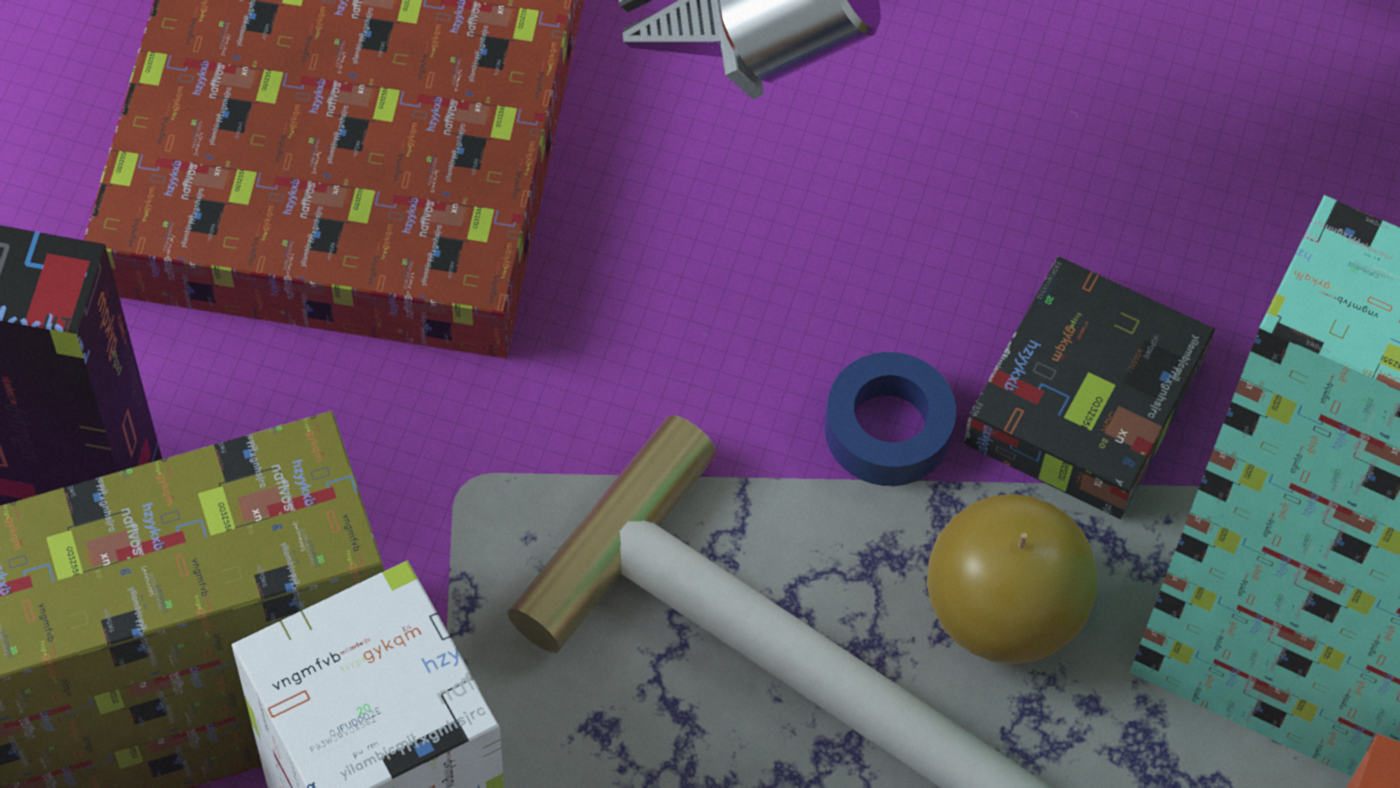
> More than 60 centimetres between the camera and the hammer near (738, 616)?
yes
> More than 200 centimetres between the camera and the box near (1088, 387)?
no
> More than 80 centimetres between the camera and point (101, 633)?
yes
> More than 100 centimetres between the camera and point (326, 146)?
yes
